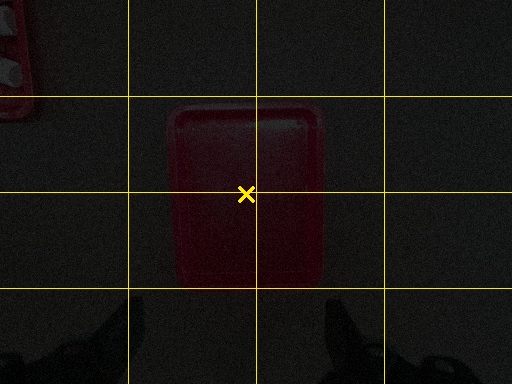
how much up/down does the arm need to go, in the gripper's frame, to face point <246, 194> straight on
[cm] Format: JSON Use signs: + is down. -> {"down_cm": -1.0}
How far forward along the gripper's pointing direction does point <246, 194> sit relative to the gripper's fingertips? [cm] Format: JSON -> {"value_cm": 40.3}
